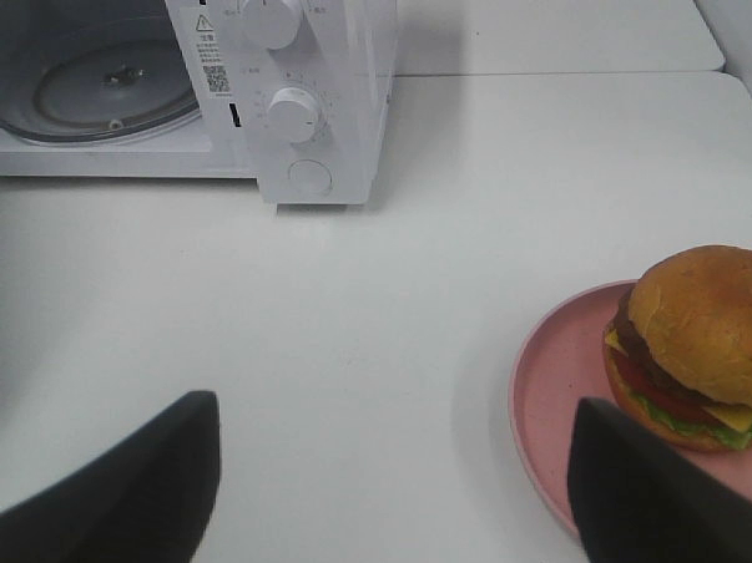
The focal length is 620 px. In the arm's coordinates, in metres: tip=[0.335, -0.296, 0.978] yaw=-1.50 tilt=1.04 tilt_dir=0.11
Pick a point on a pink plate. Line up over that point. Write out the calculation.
Pink plate: pixel (556, 410)
Spot straight below the gripper: below the picture
Error right in the picture ~ 0.088 m
Error up in the picture ~ 0.125 m
Picture right, in the arm's axes = (cos(yaw), sin(yaw)) = (cos(-1.50), sin(-1.50)) = (0.071, -0.997)
Picture up, in the arm's axes = (-sin(yaw), cos(yaw)) = (0.997, 0.071)
Move = error right * picture right + error up * picture up = 0.088 * (0.071, -0.997) + 0.125 * (0.997, 0.071) = (0.131, -0.079) m
New position = tip + move = (0.335, -0.296) + (0.131, -0.079) = (0.466, -0.375) m
Length of the move = sqrt(0.131**2 + (-0.079)**2) = 0.153 m
Lined up before moving (within 0.02 m)? 0.153 >= 0.02, so no
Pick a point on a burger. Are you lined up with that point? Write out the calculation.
Burger: pixel (708, 344)
Spot straight below the gripper: below the picture
Error right in the picture ~ 0.151 m
Error up in the picture ~ 0.119 m
Picture right, in the arm's axes = (cos(yaw), sin(yaw)) = (cos(-1.50), sin(-1.50)) = (0.071, -0.997)
Picture up, in the arm's axes = (-sin(yaw), cos(yaw)) = (0.997, 0.071)
Move = error right * picture right + error up * picture up = 0.151 * (0.071, -0.997) + 0.119 * (0.997, 0.071) = (0.129, -0.142) m
New position = tip + move = (0.335, -0.296) + (0.129, -0.142) = (0.464, -0.438) m
Length of the move = sqrt(0.129**2 + (-0.142)**2) = 0.192 m
Lined up (within 0.02 m)? 0.192 >= 0.02, so no
